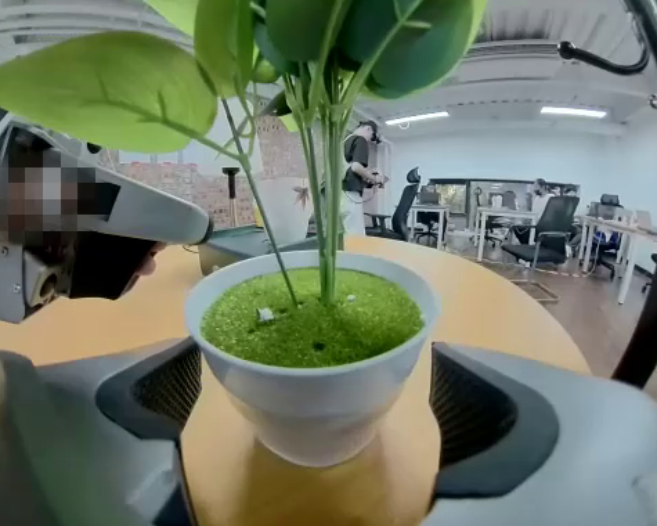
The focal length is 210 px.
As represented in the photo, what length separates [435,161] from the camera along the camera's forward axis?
13.519 feet

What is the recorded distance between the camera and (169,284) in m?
0.318

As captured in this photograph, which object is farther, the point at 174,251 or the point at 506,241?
the point at 506,241

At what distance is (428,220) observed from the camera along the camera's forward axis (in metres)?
3.678

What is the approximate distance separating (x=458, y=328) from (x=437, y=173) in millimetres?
5043

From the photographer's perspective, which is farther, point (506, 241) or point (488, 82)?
point (506, 241)

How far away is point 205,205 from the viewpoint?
2044 mm

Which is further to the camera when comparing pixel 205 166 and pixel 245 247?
pixel 205 166

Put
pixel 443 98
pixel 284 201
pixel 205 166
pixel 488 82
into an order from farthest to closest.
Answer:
pixel 443 98, pixel 488 82, pixel 205 166, pixel 284 201

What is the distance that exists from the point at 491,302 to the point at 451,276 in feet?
0.330

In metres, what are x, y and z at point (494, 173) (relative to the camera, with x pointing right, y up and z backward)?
(3.501, 1.779, -3.549)

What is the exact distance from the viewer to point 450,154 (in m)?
3.887

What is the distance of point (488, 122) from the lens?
122.53 inches

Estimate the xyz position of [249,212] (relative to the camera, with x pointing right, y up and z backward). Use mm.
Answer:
(-999, 633, -2506)

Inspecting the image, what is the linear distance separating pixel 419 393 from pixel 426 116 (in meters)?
4.210

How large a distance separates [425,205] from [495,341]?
3.507 meters

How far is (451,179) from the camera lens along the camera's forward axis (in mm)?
4088

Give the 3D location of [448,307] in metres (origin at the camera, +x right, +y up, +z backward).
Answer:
(0.147, -0.057, -0.240)

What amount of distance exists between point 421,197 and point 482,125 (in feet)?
7.318

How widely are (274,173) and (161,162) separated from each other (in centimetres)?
145.2

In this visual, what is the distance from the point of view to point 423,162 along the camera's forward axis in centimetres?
425.6

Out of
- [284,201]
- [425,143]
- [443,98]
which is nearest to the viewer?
[284,201]

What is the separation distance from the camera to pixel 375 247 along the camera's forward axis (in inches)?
22.22
